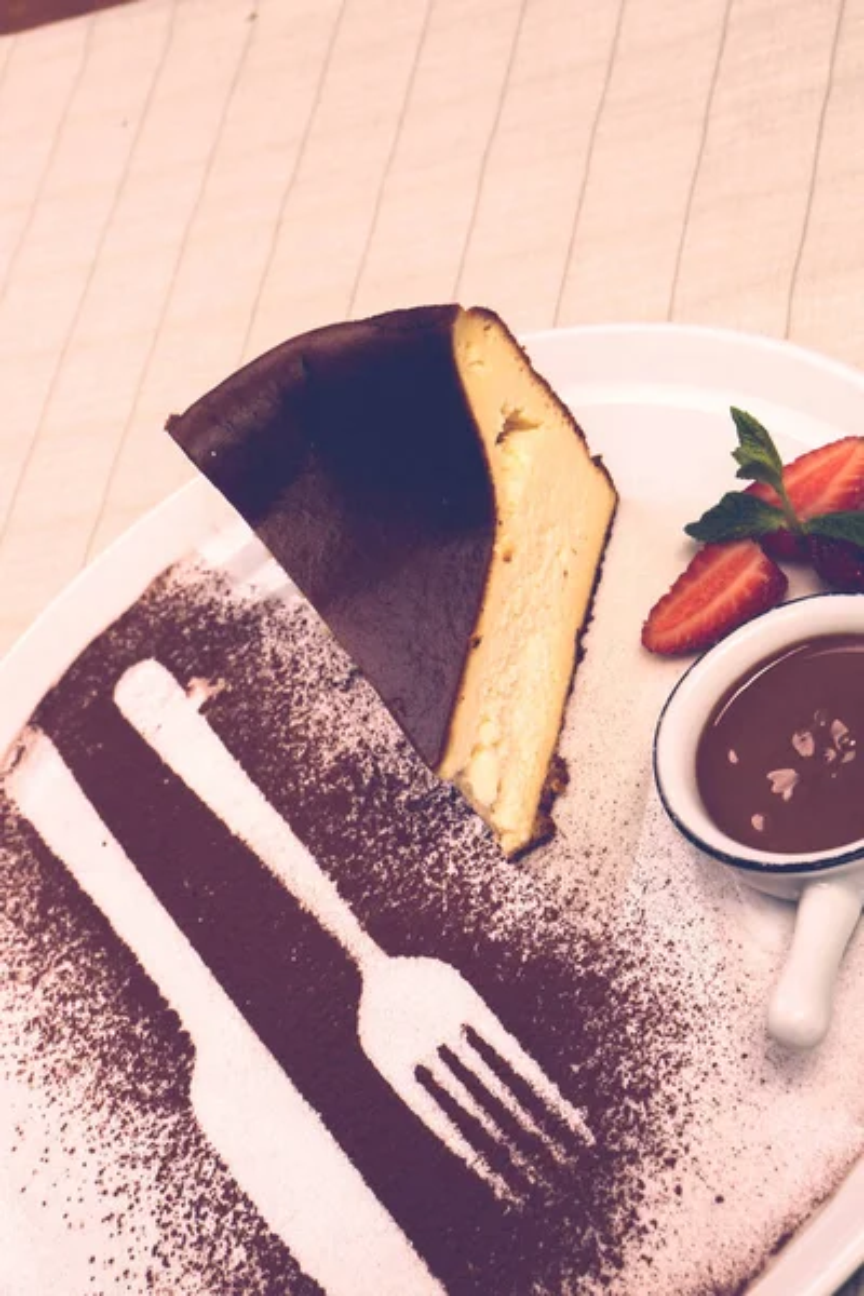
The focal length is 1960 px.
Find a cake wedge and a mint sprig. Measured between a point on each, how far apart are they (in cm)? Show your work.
Cake wedge: pixel (428, 530), depth ≈ 43.5 cm
Mint sprig: pixel (761, 461), depth ≈ 42.6 cm
Gap across the image ≈ 7.4 cm
Depth gap = 43.5 - 42.6 = 0.9 cm
Straight-line distance = sqrt(gap across the image^2 + depth gap^2) = sqrt(7.4^2 + 0.9^2) = 7.5 cm
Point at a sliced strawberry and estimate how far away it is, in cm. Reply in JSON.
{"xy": [713, 597], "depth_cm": 43.6}
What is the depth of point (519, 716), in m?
0.449
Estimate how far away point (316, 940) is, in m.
0.441
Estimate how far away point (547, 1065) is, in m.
0.406
